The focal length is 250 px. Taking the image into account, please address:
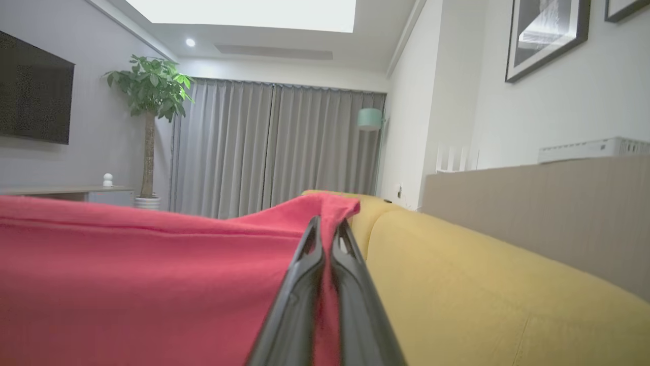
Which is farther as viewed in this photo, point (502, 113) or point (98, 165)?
point (98, 165)

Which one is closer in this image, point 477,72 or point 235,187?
point 477,72

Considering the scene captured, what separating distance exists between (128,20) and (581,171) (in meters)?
3.849

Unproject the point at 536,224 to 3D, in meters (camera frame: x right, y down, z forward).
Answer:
(0.532, 0.053, 0.619)

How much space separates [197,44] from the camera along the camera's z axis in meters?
3.095

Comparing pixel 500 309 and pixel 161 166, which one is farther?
pixel 161 166

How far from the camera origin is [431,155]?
1.520m

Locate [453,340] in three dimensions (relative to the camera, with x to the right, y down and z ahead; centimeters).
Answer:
(20.1, 21.4, 38.7)

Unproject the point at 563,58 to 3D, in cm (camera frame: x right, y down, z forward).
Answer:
(87.2, -53.1, 87.2)

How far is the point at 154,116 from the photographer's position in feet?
9.459

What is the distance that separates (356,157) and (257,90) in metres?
1.660

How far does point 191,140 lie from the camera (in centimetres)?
354.3

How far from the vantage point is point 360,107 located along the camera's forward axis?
11.190ft

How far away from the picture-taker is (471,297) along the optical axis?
1.261 feet

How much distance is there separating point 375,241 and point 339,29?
2.358 metres

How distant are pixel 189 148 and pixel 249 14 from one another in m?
1.962

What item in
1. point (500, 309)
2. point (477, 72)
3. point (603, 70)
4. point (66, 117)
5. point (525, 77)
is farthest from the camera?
point (66, 117)

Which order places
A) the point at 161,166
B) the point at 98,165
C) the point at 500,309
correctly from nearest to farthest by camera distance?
the point at 500,309 < the point at 98,165 < the point at 161,166

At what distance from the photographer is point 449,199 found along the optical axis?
1155 millimetres

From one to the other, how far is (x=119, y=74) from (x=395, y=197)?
3026 millimetres

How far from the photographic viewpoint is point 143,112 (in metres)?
2.918

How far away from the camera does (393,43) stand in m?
2.642

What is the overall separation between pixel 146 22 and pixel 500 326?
3.904 meters
